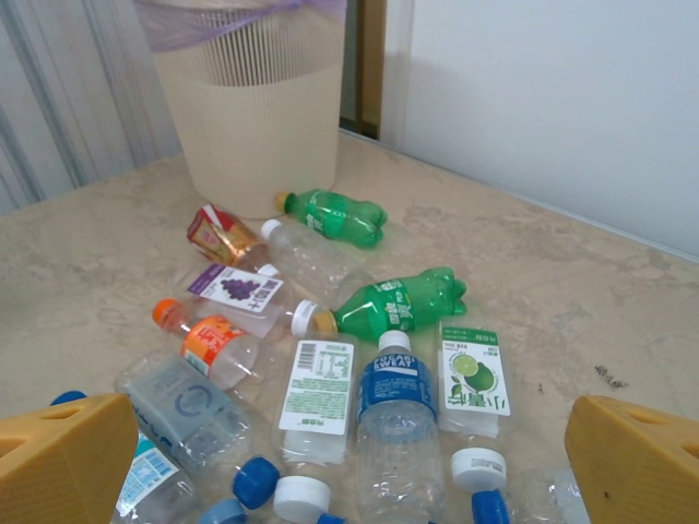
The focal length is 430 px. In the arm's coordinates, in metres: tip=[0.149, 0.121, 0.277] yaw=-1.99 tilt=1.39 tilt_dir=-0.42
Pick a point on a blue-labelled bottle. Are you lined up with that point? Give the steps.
Blue-labelled bottle: at (395, 404)
Going straight down, the gripper lands: below the image
Gap right in the image ~ 0.037 m
Gap up in the image ~ 0.142 m
Image right, in the arm's axes = (cos(yaw), sin(yaw)) = (cos(-1.99), sin(-1.99)) = (-0.407, -0.913)
Image up, in the arm's axes = (-sin(yaw), cos(yaw)) = (0.913, -0.407)
Move = gap right * image right + gap up * image up = 0.037 * (-0.407, -0.913) + 0.142 * (0.913, -0.407) = (0.115, -0.092) m
Goal = tip + move = (0.149, 0.121) + (0.115, -0.092) = (0.264, 0.029) m
Distance to move = sqrt(0.115**2 + (-0.092)**2) = 0.147 m
Lined up (within 0.02 m)? 0.147 >= 0.02, so no
